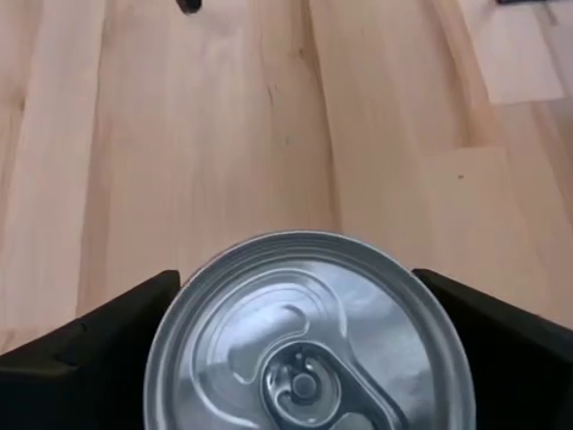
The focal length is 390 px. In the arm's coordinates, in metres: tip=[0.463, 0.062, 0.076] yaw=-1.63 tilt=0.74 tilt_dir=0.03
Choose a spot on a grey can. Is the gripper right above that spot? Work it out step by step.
Grey can: at (307, 342)
Going straight down, the gripper lands at: (302, 283)
Gap right in the image ≈ 0.001 m
Gap up in the image ≈ -0.017 m
Image right, in the arm's axes = (cos(yaw), sin(yaw)) = (cos(-1.63), sin(-1.63)) = (-0.059, -0.998)
Image up, in the arm's axes = (-sin(yaw), cos(yaw)) = (0.998, -0.059)
Move = gap right * image right + gap up * image up = 0.001 * (-0.059, -0.998) + (-0.017) * (0.998, -0.059) = (-0.017, 0.000) m
Goal = tip + move = (0.463, 0.062) + (-0.017, 0.000) = (0.446, 0.062) m
Length of the move = sqrt((-0.017)^2 + 0.000^2) = 0.017 m
Lined up (within 0.02 m)? 0.017 < 0.02, so yes
